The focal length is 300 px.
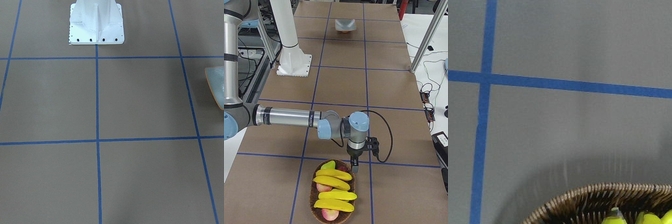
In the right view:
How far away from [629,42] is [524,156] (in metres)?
0.16

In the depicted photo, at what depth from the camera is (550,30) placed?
0.31m

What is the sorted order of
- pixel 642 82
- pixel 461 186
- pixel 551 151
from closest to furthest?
pixel 461 186 < pixel 551 151 < pixel 642 82

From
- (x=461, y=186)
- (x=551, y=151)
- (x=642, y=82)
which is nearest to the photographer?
(x=461, y=186)

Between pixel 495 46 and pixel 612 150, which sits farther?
pixel 612 150

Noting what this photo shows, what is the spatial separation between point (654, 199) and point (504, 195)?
0.15m

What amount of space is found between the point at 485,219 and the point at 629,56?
0.731 ft

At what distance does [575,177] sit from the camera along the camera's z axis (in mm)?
309

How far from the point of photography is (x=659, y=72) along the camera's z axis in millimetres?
335

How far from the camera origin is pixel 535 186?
0.980ft

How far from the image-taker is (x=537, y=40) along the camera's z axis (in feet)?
0.99

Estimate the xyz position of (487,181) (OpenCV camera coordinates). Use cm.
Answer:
(-7.0, 6.8, 28.8)

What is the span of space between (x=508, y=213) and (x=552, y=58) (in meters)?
0.16

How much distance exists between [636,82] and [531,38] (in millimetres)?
122

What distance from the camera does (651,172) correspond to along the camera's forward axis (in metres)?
0.33

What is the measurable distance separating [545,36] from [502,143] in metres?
0.12

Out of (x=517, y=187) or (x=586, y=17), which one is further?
(x=586, y=17)

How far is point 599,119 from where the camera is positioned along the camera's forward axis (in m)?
0.32

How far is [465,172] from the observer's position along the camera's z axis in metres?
0.28

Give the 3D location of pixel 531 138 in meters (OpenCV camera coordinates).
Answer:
(-0.029, 0.026, 0.299)

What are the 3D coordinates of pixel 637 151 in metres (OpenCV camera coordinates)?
(0.083, 0.043, 0.327)

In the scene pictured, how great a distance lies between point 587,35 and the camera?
0.32 metres
